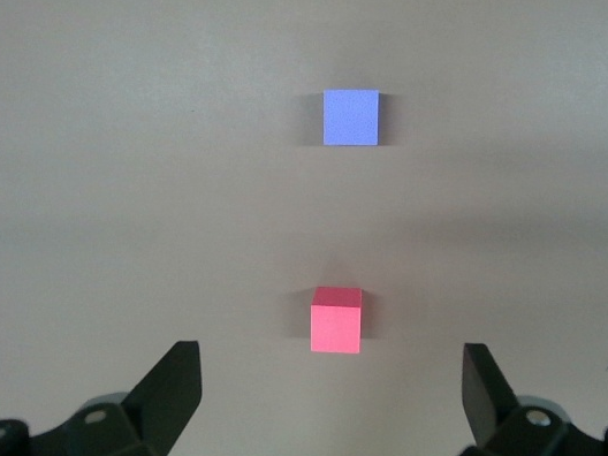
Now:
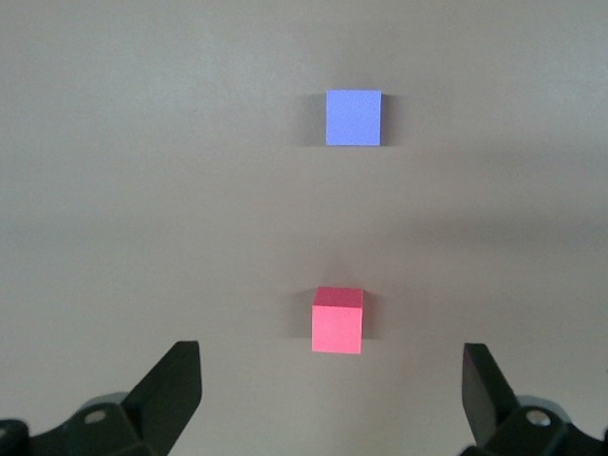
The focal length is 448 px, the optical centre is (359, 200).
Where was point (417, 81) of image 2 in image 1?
[414, 80]
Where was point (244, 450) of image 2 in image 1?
[244, 450]
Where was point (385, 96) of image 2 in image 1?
[382, 95]
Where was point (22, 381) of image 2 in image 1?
[22, 382]
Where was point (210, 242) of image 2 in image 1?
[208, 242]
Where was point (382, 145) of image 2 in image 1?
[380, 145]
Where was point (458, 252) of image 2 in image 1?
[457, 252]
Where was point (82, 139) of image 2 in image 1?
[80, 140]
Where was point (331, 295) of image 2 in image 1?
[329, 295]
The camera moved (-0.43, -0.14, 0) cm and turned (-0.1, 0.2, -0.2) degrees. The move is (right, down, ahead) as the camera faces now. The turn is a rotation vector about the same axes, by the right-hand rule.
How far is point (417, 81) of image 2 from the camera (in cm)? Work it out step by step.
Match in image 1: (414, 80)
Lens distortion: small
With the camera's turn undone = (414, 80) rotated by (0.1, -0.2, 0.2) degrees = (413, 79)
Shift in x = 413 - 417 = -4 px, too small to triangulate
Depth: about 54.2 cm
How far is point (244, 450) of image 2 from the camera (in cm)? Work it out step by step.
Match in image 1: (244, 450)
Lens distortion: small
With the camera's turn undone = (244, 450) rotated by (0.1, -0.2, 0.2) degrees = (242, 449)
Shift in x = 242 - 244 = -2 px, too small to triangulate
Depth: about 65.2 cm
